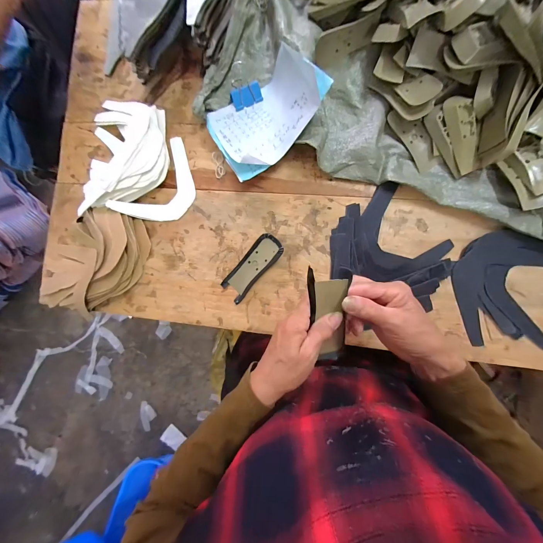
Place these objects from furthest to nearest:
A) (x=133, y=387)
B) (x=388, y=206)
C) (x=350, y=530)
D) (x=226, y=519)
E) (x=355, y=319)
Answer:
1. (x=133, y=387)
2. (x=388, y=206)
3. (x=355, y=319)
4. (x=226, y=519)
5. (x=350, y=530)

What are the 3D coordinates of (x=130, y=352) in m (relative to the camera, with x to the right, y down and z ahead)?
(-0.697, 0.399, 1.187)

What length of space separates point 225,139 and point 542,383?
128.5cm

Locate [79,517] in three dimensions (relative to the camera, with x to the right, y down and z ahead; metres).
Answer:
(-0.919, 1.178, 1.147)

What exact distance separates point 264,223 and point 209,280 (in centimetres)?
13.5

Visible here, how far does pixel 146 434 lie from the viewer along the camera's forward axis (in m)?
1.148

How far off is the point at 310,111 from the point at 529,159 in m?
0.309

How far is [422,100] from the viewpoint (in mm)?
341

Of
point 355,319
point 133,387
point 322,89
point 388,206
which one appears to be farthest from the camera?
point 133,387

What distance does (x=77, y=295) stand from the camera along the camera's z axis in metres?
0.397

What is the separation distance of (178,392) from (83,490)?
716 mm

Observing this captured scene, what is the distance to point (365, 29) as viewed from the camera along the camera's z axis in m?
0.380

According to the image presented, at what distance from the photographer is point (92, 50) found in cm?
47.5

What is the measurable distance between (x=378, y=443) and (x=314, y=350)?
94 millimetres

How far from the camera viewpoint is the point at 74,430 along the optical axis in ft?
3.889

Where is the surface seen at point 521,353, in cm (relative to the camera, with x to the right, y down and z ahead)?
(35.7, 11.6, 34.2)

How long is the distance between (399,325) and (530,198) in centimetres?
27.1

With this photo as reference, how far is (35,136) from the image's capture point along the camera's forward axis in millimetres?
639

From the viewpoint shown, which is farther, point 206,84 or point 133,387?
point 133,387

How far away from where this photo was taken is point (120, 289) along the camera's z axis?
0.405m

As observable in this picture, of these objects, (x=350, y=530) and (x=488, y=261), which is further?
(x=488, y=261)

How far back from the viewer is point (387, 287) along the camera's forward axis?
26.2 cm
